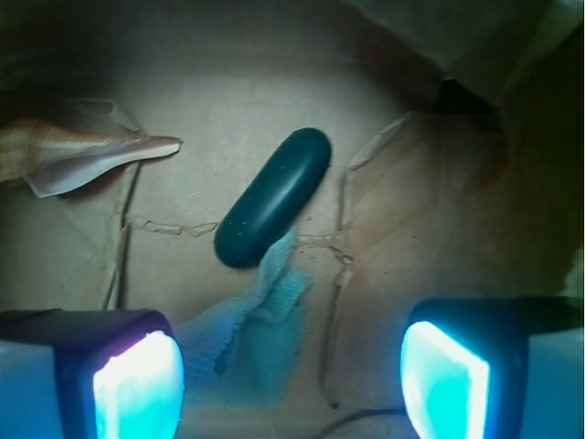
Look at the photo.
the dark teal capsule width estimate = 2.4 cm
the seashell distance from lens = 12.3 cm
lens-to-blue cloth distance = 13.4 cm
